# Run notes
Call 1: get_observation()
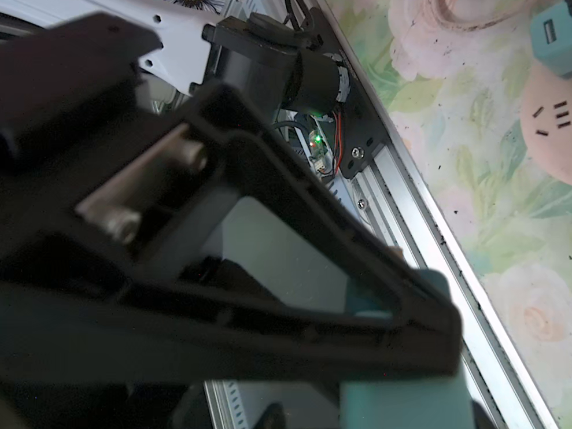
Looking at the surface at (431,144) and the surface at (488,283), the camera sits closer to the surface at (488,283).
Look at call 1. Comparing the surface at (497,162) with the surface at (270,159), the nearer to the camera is the surface at (270,159).
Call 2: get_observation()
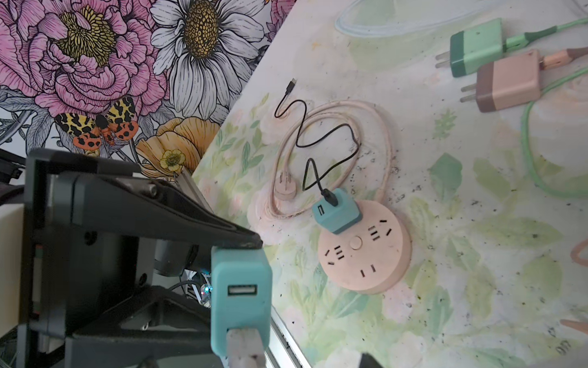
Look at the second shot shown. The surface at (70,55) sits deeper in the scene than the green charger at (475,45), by 15.4 cm.
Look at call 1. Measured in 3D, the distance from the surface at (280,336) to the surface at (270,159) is 3.8 cm.
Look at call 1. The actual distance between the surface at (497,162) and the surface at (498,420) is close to 19.4 cm.
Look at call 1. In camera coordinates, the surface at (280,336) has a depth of 7.1 cm.
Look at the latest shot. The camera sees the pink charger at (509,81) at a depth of 30.5 cm.
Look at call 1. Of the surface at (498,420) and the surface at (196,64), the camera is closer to the surface at (498,420).
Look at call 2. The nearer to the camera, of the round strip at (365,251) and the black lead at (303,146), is the round strip.
